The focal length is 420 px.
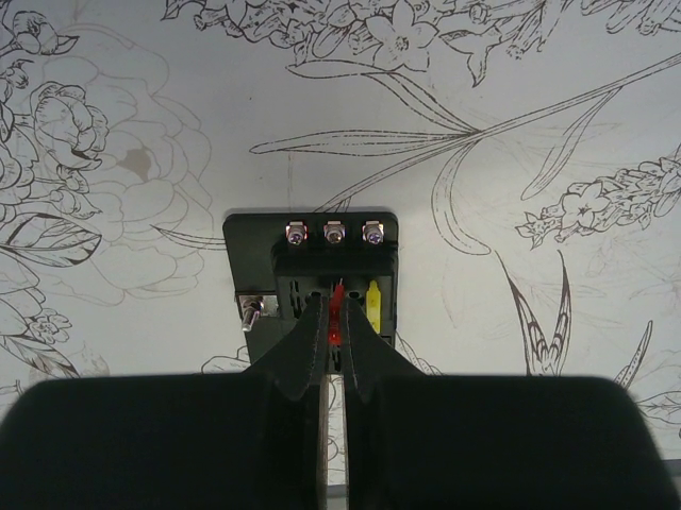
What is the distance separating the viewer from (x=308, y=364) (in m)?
0.086

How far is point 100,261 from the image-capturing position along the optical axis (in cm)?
18.4

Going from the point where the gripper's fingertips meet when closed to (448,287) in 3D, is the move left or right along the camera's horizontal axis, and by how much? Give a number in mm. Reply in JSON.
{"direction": "right", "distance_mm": 53}

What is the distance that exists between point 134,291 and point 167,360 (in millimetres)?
45

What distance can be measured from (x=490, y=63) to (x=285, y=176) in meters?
0.081

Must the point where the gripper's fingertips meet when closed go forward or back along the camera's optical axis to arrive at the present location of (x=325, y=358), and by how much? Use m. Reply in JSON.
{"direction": "back", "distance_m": 0.060}

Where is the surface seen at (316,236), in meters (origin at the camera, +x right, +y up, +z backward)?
(-0.010, 0.008, -0.167)

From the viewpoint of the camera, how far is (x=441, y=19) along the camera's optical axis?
0.130 meters

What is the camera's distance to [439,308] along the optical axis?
18.9 cm

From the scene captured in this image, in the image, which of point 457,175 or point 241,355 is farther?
point 241,355

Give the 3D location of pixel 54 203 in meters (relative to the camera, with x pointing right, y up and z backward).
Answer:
(-0.118, 0.022, -0.170)

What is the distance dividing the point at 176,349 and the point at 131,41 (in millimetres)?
140

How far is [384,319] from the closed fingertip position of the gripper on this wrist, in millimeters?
35

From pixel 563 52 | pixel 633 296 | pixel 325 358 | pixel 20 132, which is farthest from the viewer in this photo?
pixel 633 296

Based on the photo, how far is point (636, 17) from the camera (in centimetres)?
12.7

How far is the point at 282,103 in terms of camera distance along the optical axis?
145 millimetres

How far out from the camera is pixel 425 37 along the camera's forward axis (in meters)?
0.133

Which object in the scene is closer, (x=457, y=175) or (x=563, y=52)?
(x=563, y=52)

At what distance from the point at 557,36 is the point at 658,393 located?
0.187 metres

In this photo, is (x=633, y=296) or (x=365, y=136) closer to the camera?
(x=365, y=136)

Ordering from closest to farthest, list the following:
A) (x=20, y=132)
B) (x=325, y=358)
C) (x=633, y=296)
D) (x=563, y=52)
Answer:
1. (x=325, y=358)
2. (x=563, y=52)
3. (x=20, y=132)
4. (x=633, y=296)

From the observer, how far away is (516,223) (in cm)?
16.5

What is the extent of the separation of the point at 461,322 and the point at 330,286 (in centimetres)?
7.0

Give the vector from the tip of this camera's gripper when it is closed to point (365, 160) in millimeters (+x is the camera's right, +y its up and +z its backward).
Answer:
(15, 53, -5)

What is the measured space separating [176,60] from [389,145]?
79 mm

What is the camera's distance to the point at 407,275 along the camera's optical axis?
0.181 m

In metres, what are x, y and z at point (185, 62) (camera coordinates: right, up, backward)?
(-0.052, 0.066, -0.140)
